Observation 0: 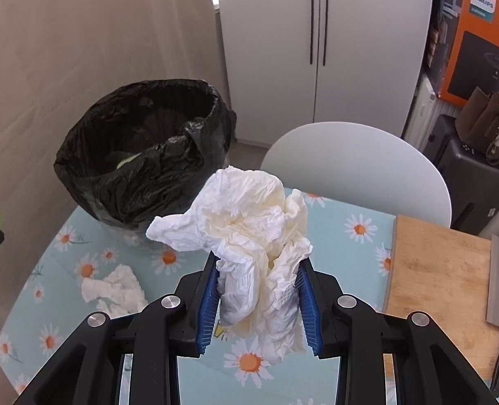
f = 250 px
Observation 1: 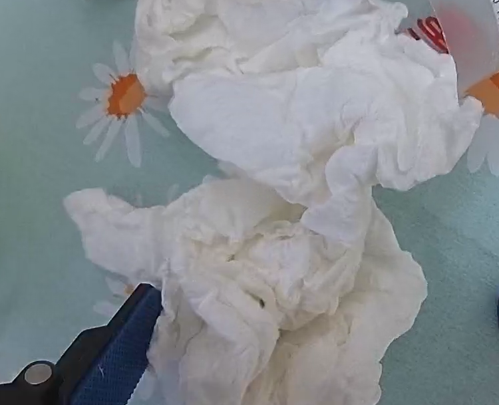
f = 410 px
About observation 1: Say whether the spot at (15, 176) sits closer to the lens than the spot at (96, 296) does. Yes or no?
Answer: no
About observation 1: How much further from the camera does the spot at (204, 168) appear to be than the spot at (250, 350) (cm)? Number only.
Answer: 4.4
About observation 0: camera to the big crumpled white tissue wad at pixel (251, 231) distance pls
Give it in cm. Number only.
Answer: 11.0
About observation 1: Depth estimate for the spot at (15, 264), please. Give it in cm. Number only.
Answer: 14.9
